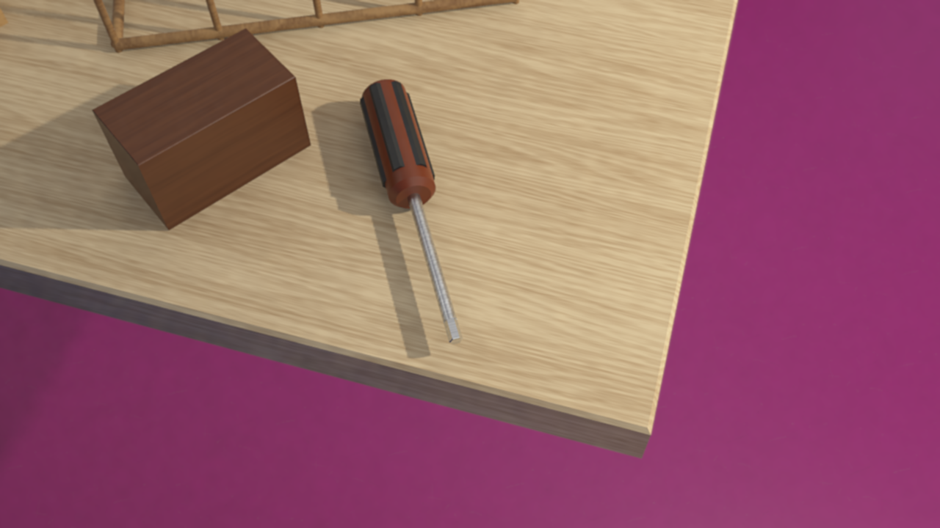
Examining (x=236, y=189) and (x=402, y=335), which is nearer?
(x=402, y=335)

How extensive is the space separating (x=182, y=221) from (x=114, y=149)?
0.04 metres

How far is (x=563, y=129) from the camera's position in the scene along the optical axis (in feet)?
1.58

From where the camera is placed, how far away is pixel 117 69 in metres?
0.51

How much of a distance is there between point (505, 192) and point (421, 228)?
0.175 ft

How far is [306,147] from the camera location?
0.47 meters

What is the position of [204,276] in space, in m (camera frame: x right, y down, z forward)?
(-0.122, 0.006, 0.434)

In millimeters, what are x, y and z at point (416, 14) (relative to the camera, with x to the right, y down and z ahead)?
(-30, -140, 528)

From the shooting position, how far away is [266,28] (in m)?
0.52

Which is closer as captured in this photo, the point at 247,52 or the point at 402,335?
the point at 402,335

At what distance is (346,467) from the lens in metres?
1.19

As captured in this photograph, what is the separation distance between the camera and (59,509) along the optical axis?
45.77 inches

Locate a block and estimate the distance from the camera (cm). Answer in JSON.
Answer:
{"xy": [205, 127], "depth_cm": 41.9}

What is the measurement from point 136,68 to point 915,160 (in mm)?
1290

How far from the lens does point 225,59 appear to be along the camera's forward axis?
0.44 metres

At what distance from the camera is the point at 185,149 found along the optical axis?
0.42 m

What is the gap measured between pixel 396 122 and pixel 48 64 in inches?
8.05

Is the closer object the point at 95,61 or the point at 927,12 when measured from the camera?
the point at 95,61
